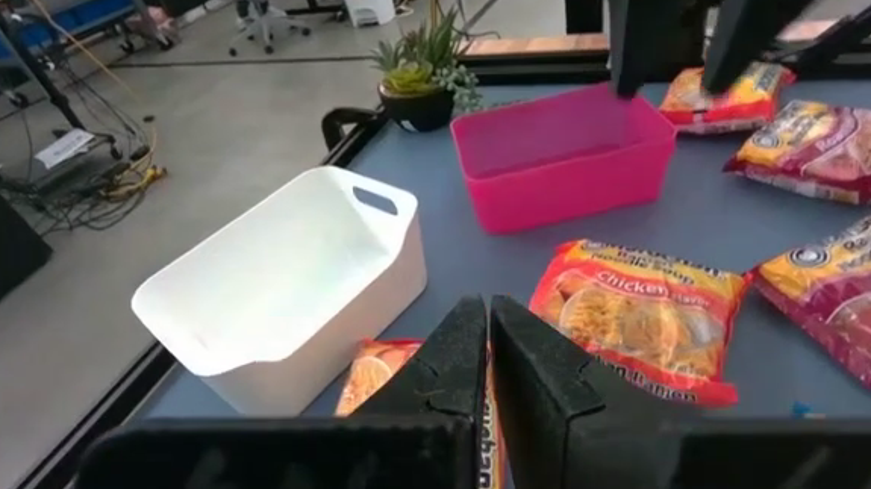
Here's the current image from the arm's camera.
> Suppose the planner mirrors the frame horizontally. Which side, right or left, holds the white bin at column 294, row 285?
right
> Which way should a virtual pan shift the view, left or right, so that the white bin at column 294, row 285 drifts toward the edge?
right
